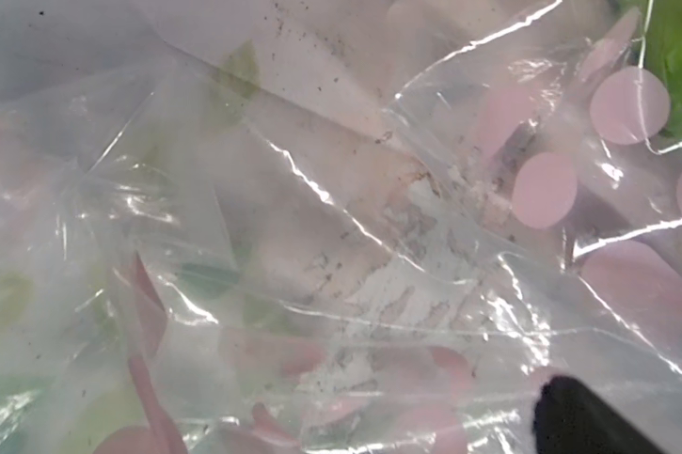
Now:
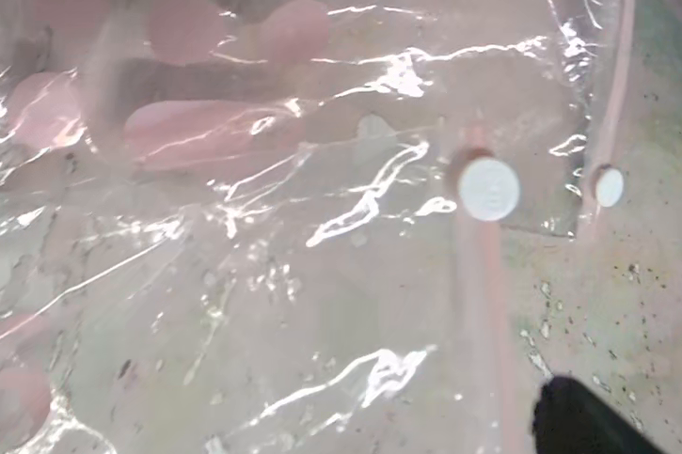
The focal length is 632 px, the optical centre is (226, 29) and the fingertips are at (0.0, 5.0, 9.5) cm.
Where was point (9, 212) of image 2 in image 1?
[449, 258]
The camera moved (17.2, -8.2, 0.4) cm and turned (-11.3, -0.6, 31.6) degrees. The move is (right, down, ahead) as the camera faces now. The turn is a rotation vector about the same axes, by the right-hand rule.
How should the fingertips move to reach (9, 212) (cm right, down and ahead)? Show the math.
Same point in image 1: (449, 258)
Lens distortion: small
Without the rotation = (449, 258) rotated by (11.3, 0.6, -31.6) degrees = (501, -14)
Shift in x = 501 - 9 = 492 px
Pixels from centre = 501 - 226 = 275 px
Depth = (focal length * move right - pixels from centre * move ahead) / shift = (632 * 17.2 - 275 * 0.4) / 492 = (10870.4 - 110) / 492 = 10760.4 / 492 = 21.9 cm
Right of the camera ≈ -7.5 cm
Down from the camera ≈ 5.9 cm
From the fingertips = (right, down, depth) - fingertips = (-7.5, 5.9, 21.9) - (0.0, 5.0, 9.5) = (-7.5, 0.9, 12.4) cm
Would the fingertips close on that exact spot? no
